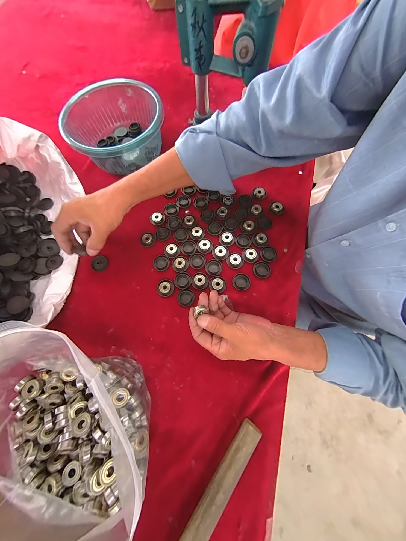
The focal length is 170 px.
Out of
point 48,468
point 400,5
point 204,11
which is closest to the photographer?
point 400,5

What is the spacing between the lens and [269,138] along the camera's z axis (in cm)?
25.4

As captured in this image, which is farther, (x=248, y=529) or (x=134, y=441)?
(x=248, y=529)

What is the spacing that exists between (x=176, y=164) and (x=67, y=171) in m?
0.274

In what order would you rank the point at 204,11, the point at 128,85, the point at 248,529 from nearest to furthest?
the point at 248,529 → the point at 204,11 → the point at 128,85

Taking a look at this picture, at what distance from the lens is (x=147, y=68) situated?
545 mm

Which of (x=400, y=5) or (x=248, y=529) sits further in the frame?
(x=248, y=529)

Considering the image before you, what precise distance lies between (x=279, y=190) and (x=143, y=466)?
0.521m

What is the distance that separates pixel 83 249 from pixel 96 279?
0.222 feet

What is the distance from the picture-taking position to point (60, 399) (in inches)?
9.10

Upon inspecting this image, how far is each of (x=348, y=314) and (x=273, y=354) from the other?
256 millimetres

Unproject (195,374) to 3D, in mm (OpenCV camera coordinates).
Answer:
(-12, 178, 294)

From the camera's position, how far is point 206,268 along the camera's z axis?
13.69 inches

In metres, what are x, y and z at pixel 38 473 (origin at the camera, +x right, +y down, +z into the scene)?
(-0.199, 0.247, 0.209)

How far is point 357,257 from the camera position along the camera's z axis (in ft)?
0.915

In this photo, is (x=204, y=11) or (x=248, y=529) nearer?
(x=248, y=529)

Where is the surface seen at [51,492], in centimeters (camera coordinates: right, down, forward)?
(-17.8, 26.0, 20.1)

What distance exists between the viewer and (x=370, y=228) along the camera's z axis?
0.245 m

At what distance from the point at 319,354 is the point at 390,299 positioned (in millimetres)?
116

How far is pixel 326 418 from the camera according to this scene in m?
0.893

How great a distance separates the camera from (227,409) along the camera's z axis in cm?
27.8

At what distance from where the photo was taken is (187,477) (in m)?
0.254

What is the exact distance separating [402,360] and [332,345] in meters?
0.080
